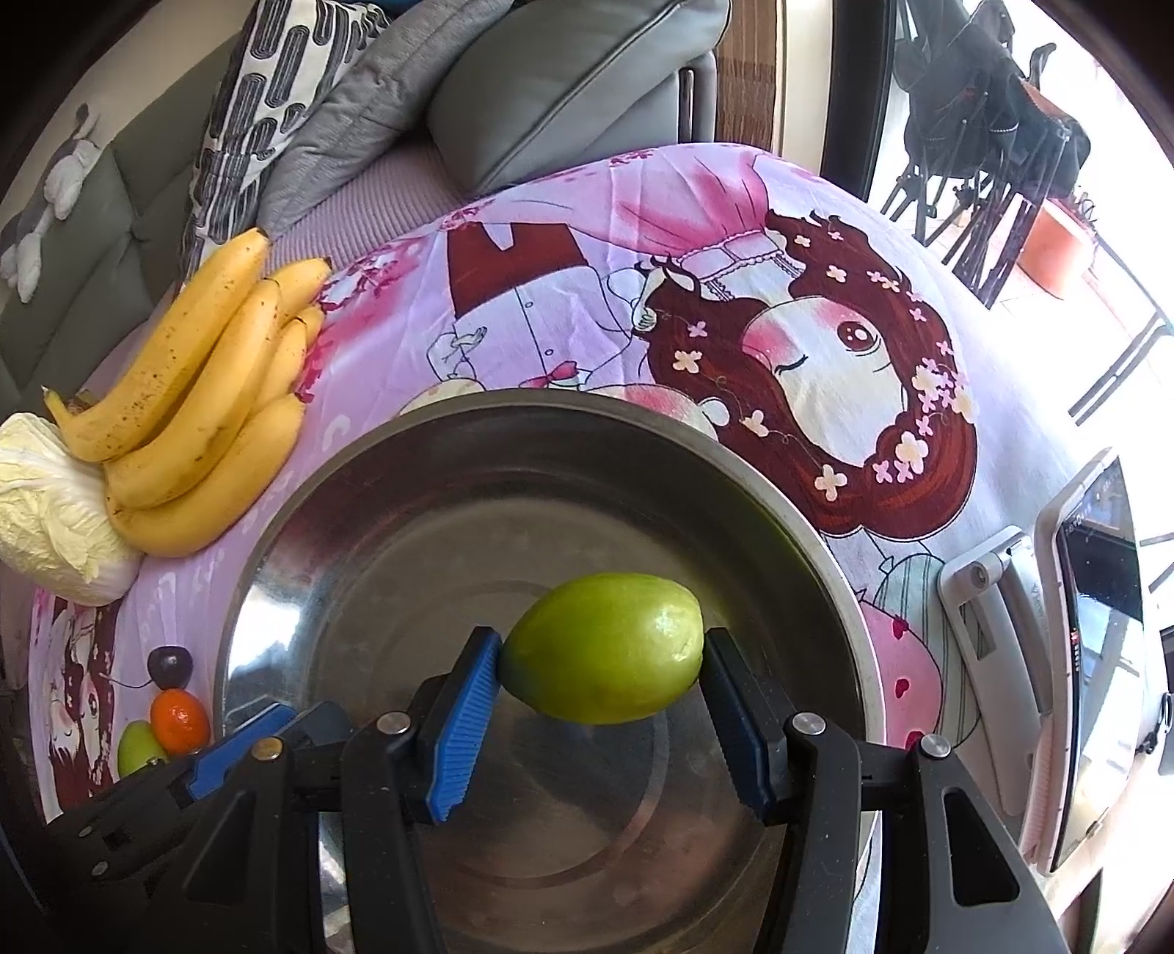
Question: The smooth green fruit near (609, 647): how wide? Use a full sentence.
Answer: From the image, the width of the smooth green fruit near (609, 647) is estimated at 2.0 inches.

